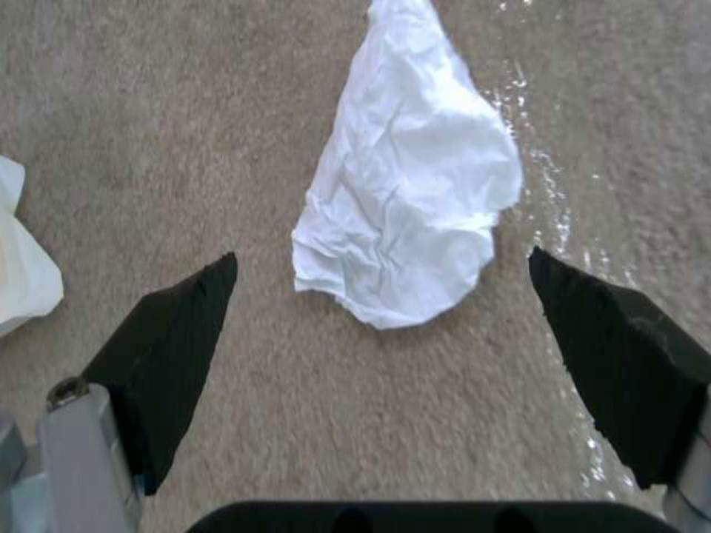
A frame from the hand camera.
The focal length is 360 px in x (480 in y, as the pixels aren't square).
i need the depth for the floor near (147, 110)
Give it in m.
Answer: Roughly 0.187 m.
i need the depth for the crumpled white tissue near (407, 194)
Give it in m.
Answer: Roughly 0.146 m.
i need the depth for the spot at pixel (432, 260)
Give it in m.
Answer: Roughly 0.150 m.
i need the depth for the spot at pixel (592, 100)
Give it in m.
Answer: Roughly 0.150 m.
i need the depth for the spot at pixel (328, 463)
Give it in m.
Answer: Roughly 0.165 m.
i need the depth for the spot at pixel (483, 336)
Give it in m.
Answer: Roughly 0.155 m.
